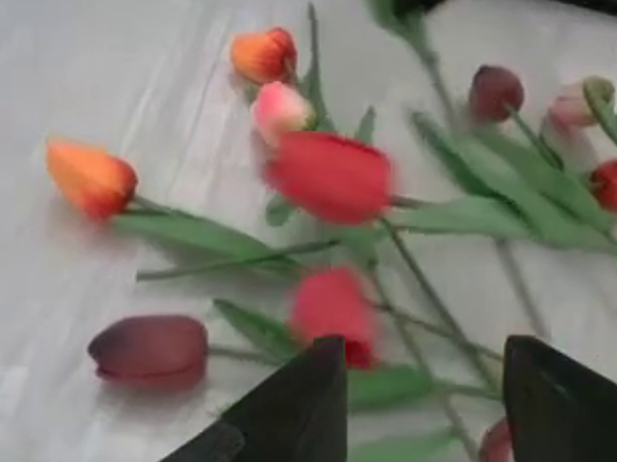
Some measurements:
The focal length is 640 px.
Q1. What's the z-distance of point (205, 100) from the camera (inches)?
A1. About 16.4in

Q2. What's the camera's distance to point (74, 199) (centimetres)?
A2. About 32.2cm

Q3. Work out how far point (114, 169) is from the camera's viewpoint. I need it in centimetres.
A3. About 31.9cm

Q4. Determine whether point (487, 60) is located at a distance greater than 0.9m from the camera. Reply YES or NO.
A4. NO

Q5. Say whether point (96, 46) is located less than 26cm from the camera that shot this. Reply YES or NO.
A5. NO

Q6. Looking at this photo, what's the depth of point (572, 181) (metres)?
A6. About 0.381m

